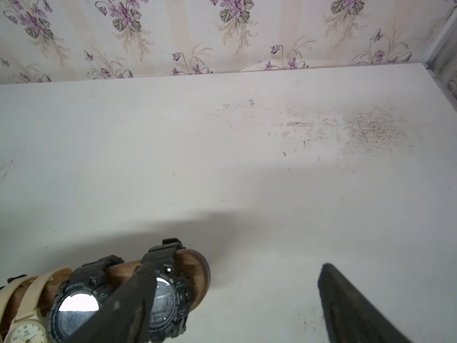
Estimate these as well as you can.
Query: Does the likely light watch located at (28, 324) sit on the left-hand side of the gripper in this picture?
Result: yes
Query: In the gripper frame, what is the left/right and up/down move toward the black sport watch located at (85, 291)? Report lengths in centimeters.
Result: left 12.5 centimeters, down 8.2 centimeters
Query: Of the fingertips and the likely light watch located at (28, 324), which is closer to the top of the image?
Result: the fingertips
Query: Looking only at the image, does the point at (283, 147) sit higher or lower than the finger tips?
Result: higher
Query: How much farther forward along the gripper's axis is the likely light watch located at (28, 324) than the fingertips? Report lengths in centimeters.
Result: around 3.1 centimeters
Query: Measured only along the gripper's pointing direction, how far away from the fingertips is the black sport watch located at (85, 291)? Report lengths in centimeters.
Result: around 4.4 centimeters
